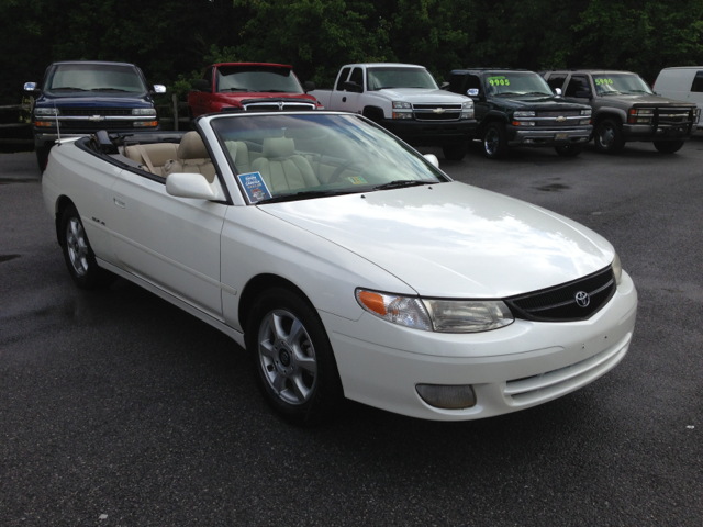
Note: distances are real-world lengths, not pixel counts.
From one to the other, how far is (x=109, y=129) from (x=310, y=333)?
9.73 metres

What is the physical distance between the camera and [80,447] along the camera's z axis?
3.15 metres

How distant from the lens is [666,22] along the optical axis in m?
21.1

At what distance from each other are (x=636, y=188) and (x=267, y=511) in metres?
9.90

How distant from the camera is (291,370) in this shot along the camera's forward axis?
3.32 m

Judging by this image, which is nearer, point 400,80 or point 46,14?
point 400,80

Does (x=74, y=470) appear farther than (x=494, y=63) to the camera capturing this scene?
No

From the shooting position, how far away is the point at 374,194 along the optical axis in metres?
3.93

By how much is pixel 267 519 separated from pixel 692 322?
3.49m

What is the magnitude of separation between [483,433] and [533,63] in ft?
80.7

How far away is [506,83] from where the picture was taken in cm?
1523

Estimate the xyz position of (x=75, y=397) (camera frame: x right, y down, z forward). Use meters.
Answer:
(-1.47, 0.72, 3.63)

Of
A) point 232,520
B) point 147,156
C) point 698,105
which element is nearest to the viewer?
point 232,520

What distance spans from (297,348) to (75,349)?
70.7 inches

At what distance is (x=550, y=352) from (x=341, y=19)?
68.7 ft

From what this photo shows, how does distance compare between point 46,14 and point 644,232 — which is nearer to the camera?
point 644,232

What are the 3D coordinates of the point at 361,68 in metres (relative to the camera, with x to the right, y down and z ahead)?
(0.22, -4.13, 14.41)

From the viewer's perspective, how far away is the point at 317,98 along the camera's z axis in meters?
16.1

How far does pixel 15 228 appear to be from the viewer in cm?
766

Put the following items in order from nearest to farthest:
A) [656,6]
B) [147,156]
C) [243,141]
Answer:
[243,141]
[147,156]
[656,6]

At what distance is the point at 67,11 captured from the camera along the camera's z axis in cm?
2883

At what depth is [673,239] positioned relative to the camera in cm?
737

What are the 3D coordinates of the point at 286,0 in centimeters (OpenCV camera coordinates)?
(-217, -873, 2261)
